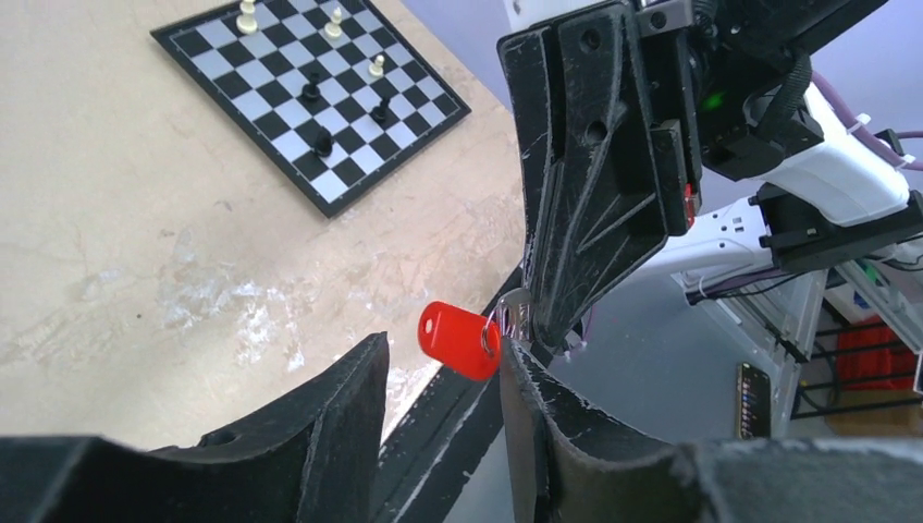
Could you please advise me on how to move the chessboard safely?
Keep it level and move it slowly so the pieces standing on it don't tip over or slide off.

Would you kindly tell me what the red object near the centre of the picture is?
A red key tag

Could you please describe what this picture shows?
Two black robot grippers meet around a red key tag at the edge of a pale, worn tabletop, with a chessboard holding a few black and white pieces further back.

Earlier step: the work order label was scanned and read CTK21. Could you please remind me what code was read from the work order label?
CTK21

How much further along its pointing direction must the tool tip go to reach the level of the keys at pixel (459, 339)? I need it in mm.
12

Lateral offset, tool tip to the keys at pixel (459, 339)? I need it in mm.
right by 5

